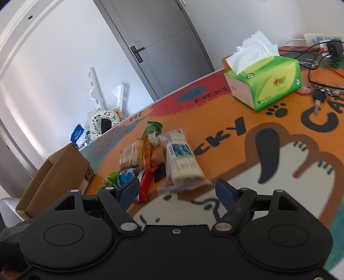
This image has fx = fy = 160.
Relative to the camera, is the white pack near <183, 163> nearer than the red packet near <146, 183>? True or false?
True.
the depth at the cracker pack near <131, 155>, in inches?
That's 9.7 inches.
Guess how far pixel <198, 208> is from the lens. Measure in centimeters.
17.0 centimeters or so.
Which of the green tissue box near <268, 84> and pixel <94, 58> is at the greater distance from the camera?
It would be pixel <94, 58>.
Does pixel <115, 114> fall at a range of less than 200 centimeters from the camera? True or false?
True.
